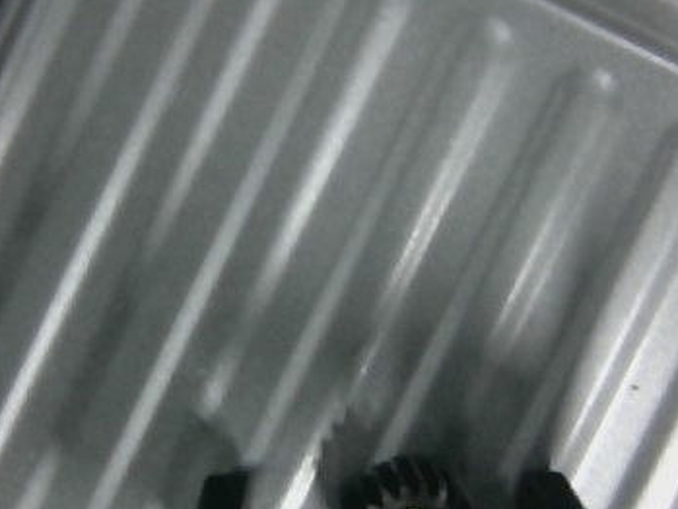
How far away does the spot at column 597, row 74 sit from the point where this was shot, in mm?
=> Approx. 150 millimetres.
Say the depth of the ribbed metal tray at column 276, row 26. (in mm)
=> Approx. 147 millimetres.
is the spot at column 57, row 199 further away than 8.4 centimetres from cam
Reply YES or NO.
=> YES.
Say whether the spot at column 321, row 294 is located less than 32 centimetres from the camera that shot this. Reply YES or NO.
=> YES.
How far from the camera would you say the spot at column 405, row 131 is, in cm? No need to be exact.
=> Approx. 15 centimetres.
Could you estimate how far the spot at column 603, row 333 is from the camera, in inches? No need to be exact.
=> Approx. 6 inches.
